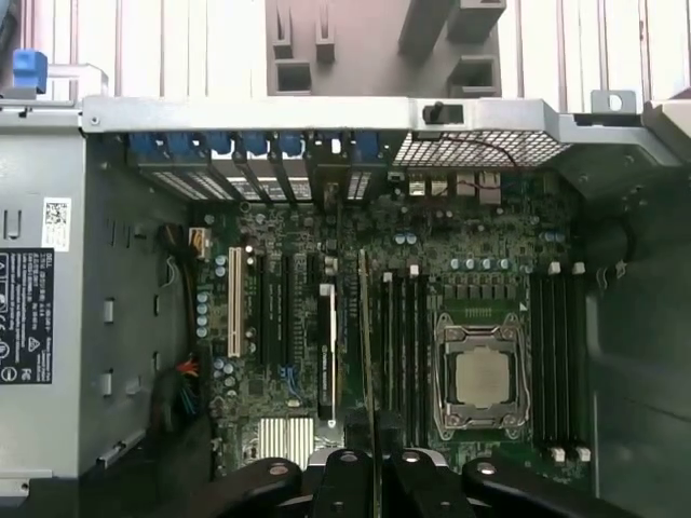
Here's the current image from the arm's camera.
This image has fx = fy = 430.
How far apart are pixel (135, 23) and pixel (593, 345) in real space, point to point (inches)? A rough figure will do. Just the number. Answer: 19
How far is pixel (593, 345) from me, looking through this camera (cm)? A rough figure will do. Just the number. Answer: 35
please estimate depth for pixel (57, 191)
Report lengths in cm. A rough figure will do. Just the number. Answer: 20
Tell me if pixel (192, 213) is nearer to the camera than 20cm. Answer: no
